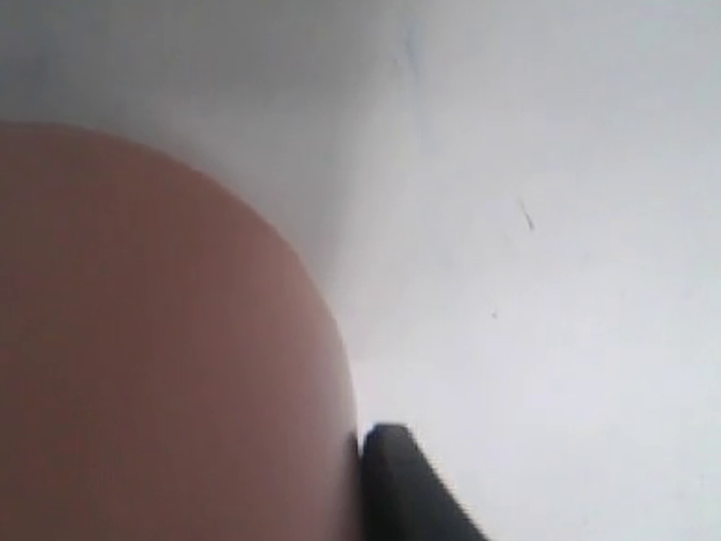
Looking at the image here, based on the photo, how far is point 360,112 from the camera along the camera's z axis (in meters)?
0.14

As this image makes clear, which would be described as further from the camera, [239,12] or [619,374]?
[619,374]

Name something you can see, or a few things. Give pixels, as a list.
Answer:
- pink mug (47, 437)

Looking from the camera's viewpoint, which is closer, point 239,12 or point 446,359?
point 239,12

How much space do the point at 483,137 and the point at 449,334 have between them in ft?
0.10

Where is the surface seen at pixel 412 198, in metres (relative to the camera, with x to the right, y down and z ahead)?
(0.008, -0.011, 0.140)

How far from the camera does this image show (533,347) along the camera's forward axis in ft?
0.49

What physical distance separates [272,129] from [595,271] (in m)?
0.06

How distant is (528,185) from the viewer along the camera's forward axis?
14.2cm

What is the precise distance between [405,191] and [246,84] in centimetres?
2.9

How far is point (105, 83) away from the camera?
0.13 metres

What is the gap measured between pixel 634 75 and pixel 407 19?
35 mm

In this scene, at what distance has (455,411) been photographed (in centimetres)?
15.3

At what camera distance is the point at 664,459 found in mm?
161

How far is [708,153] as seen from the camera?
5.68 inches

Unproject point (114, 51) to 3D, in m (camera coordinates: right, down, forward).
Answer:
(-0.035, -0.031, 0.128)

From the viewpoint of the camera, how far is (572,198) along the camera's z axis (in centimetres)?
14.4

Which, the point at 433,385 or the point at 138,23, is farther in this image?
the point at 433,385
